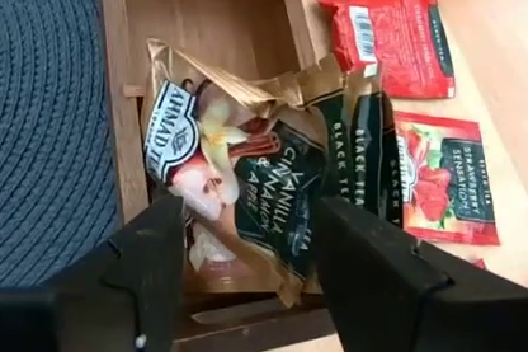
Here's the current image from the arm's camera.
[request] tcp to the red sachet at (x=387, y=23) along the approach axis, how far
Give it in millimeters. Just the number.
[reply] 132
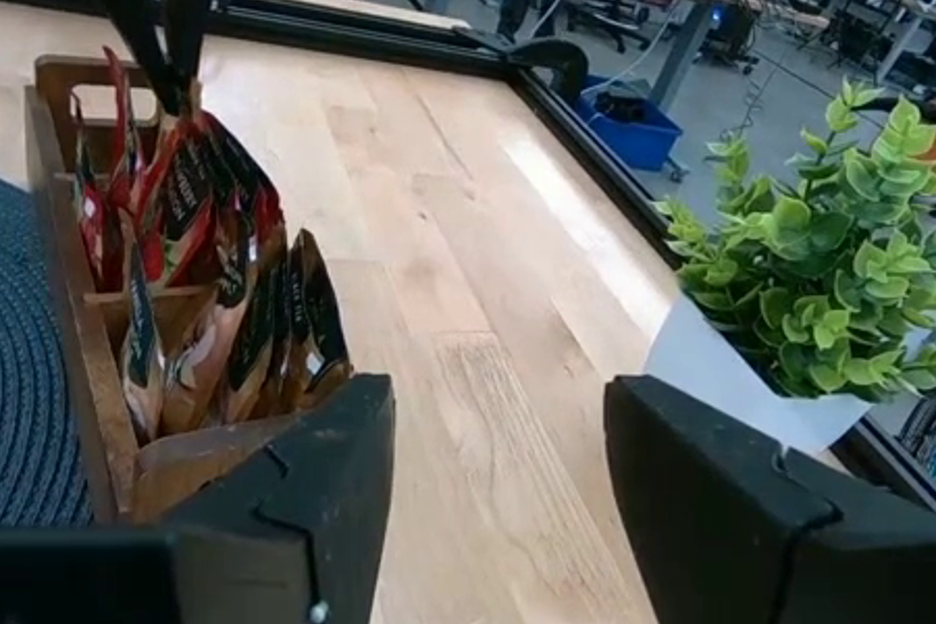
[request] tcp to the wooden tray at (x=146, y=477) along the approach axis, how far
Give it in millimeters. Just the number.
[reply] 41
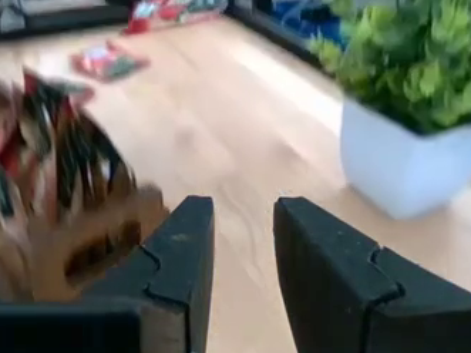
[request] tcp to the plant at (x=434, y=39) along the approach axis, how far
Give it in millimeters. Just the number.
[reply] 128
